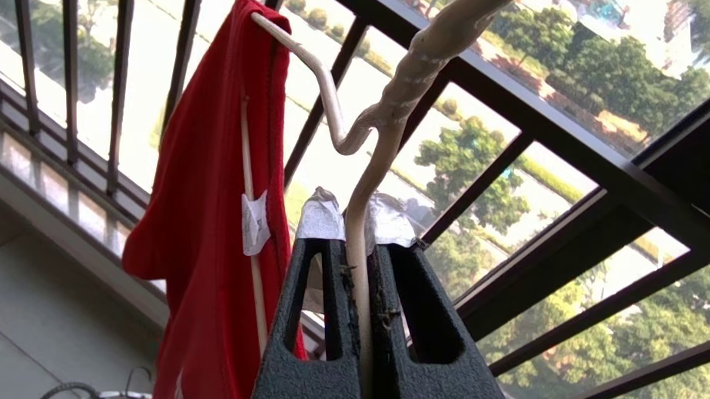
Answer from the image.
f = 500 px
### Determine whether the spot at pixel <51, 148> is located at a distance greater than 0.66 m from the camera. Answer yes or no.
yes

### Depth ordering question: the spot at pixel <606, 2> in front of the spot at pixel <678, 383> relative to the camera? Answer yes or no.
yes

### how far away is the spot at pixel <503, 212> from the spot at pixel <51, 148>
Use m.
0.864

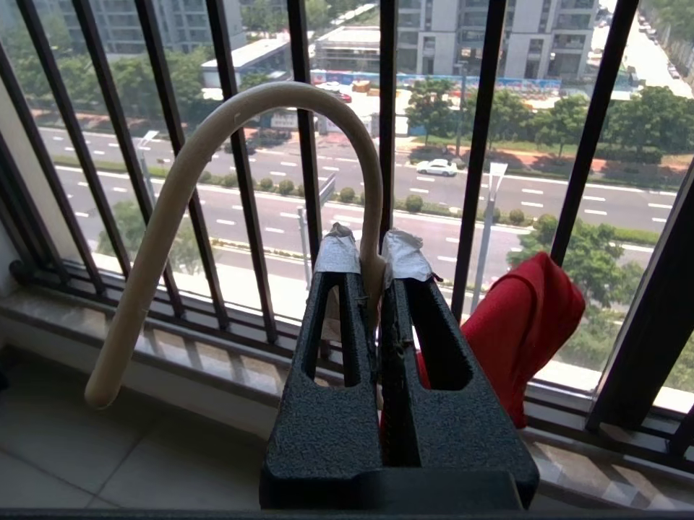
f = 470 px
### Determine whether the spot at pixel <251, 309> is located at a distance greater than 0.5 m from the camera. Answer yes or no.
yes

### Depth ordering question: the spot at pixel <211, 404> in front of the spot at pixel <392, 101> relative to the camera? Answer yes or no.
no

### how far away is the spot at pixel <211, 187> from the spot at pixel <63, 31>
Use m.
0.324

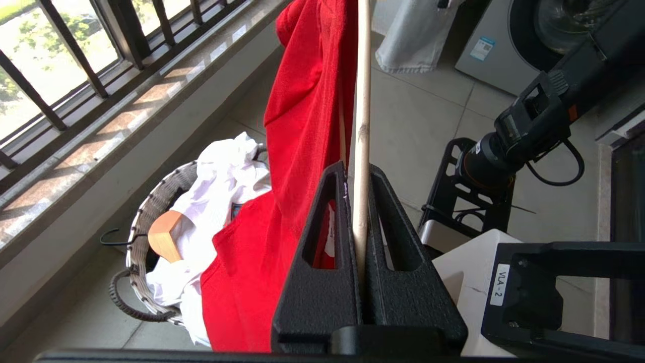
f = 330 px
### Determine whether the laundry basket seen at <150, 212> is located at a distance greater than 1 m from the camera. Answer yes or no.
no

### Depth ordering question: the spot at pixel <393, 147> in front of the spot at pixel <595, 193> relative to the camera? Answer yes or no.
yes

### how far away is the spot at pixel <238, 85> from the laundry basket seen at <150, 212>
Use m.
0.544

